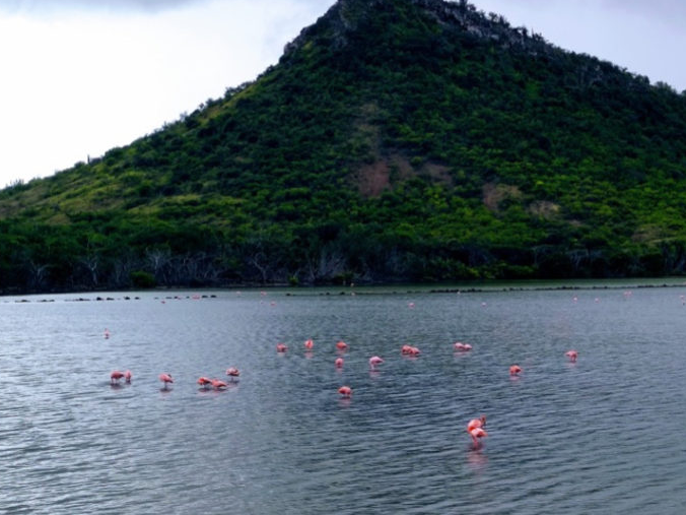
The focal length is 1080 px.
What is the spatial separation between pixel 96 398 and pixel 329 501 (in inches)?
622

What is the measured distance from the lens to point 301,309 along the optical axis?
7965cm

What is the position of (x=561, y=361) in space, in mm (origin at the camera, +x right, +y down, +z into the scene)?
(8588, 4073, 42121)

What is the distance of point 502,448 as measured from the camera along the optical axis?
25006 millimetres

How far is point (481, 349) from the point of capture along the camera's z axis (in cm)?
4715

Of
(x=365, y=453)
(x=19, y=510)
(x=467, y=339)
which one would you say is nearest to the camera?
(x=19, y=510)

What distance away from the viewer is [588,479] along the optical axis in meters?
21.8

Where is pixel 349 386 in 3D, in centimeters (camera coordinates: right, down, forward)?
(23, 435, 3661)

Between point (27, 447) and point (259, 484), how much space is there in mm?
7408

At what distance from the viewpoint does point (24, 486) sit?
2302cm

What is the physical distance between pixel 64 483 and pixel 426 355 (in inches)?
964

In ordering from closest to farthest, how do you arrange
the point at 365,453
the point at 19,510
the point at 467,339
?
the point at 19,510, the point at 365,453, the point at 467,339

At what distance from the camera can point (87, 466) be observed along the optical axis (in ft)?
81.2

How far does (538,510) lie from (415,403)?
12656 millimetres

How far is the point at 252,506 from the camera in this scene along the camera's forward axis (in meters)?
20.9

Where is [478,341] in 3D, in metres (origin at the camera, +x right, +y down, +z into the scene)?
(6.43, 4.01, 51.14)

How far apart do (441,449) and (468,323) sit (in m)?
38.0

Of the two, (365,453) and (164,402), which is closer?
(365,453)

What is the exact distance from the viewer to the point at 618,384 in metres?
34.9

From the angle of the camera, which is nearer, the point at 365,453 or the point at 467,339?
the point at 365,453

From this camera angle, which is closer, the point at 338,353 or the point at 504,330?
the point at 338,353

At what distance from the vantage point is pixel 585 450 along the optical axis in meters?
24.5

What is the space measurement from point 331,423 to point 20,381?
50.4 feet
